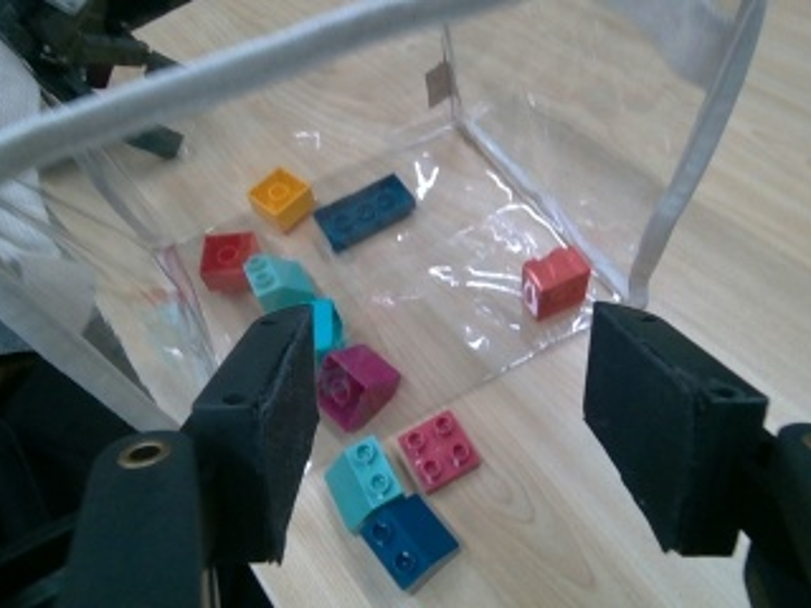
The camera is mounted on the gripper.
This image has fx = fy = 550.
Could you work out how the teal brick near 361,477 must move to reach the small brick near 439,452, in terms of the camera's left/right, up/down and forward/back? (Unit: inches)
1.5 inches to the right; 0.2 inches up; 0.8 inches forward.

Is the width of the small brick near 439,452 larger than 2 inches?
No.

